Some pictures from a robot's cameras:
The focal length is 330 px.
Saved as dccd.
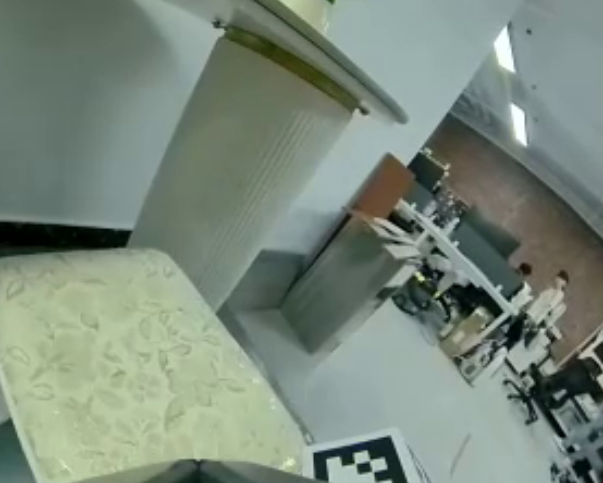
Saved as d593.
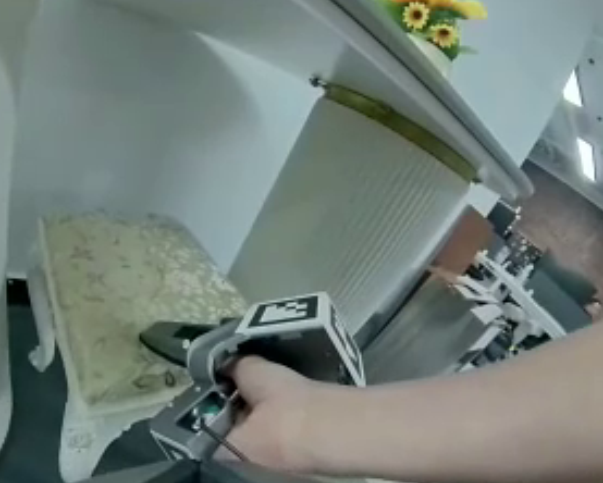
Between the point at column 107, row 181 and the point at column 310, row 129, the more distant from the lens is the point at column 107, row 181.
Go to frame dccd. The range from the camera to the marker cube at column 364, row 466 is 17.1 cm.
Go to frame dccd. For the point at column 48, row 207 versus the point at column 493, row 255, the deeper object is the point at column 493, row 255.
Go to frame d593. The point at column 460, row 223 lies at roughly 157.3 cm from the camera.
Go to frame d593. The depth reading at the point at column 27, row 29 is 19.6 cm.
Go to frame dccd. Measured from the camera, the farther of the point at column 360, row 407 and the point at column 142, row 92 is the point at column 360, row 407.
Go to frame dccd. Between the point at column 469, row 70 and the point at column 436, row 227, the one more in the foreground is the point at column 469, row 70.
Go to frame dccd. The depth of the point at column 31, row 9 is 46.2 cm.
